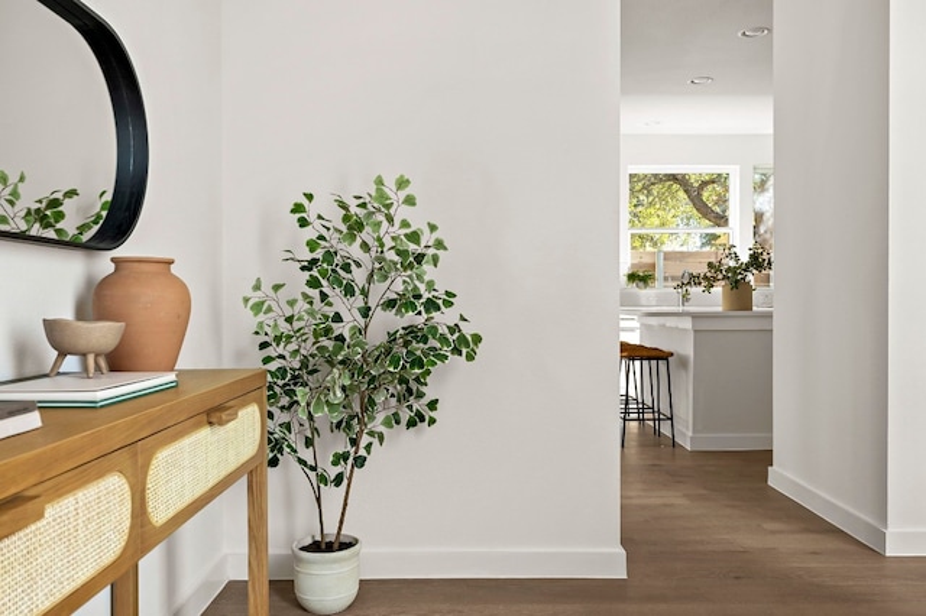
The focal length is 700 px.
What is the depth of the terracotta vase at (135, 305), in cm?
155.2
